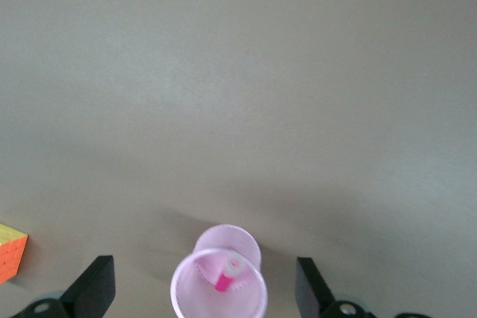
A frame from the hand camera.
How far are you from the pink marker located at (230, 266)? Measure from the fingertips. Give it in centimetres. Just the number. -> 19.7
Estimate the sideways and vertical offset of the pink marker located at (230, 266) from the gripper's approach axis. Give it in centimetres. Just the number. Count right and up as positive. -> [1.7, -7.7]
